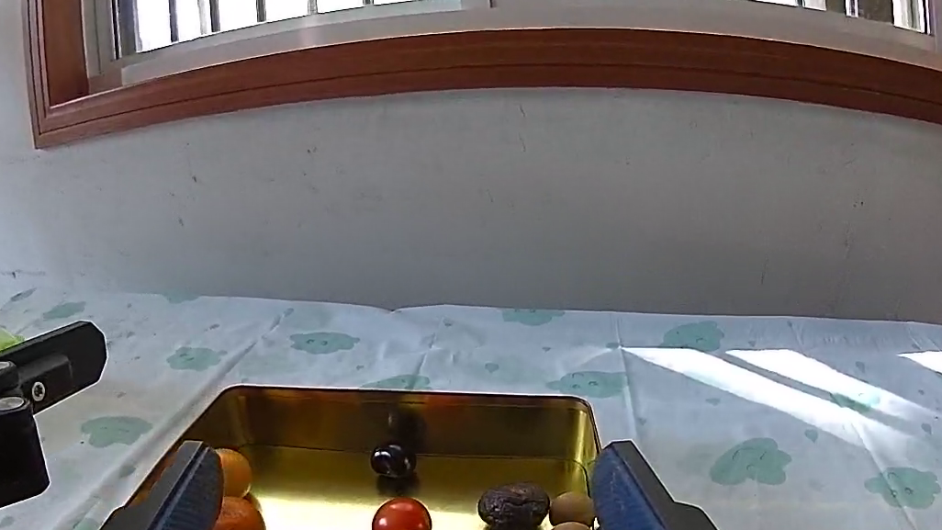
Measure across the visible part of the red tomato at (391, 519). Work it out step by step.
Real size ≈ 3.0 cm
Endpoints: (371, 523), (428, 512)
Apparent size = sqrt((428 - 371)^2 + (523 - 512)^2) = 58 px
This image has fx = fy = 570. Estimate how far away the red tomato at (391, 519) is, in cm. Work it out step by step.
Distance from the camera = focal length * real size / apparent size = 570 * 3.0 / 58 = 29.5 cm
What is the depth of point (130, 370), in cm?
49.5
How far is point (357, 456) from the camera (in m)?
0.365
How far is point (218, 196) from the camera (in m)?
0.763
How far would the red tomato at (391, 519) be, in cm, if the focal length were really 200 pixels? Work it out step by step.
Distance from the camera = focal length * real size / apparent size = 200 * 3.0 / 58 = 10.3 cm
